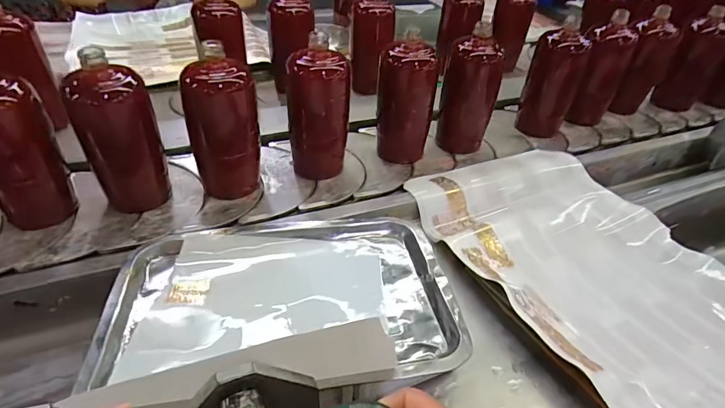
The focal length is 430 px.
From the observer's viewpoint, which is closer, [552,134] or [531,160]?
[531,160]

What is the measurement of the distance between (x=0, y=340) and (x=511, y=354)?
0.521 metres

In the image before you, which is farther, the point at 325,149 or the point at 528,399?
the point at 325,149

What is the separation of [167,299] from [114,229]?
0.165 meters

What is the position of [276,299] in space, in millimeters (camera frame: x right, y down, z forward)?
(-82, 91, 404)

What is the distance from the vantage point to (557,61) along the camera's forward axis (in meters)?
0.704

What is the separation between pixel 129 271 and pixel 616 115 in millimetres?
907

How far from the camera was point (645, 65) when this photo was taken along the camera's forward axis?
31.97 inches

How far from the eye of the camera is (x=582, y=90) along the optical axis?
79.7 cm

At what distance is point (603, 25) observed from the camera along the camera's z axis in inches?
29.75

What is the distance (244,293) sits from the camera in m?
0.407

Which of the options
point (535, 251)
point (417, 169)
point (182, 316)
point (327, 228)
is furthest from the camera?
point (417, 169)

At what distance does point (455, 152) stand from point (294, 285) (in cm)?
40.0

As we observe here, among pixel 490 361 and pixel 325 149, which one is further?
pixel 325 149

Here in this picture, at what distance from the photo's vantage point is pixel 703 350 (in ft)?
1.411

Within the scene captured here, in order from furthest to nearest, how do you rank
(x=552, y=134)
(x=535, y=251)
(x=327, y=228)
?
(x=552, y=134) > (x=535, y=251) > (x=327, y=228)

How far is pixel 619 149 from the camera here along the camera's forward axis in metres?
0.776

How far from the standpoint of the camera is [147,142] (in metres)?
0.499

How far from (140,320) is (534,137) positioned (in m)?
0.676

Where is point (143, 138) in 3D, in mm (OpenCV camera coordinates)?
(-253, -76, 494)

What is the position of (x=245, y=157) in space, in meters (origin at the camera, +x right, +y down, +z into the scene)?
(-0.150, -0.060, 0.549)

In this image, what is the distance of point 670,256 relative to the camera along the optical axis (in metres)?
0.539

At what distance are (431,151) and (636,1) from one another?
0.819 metres
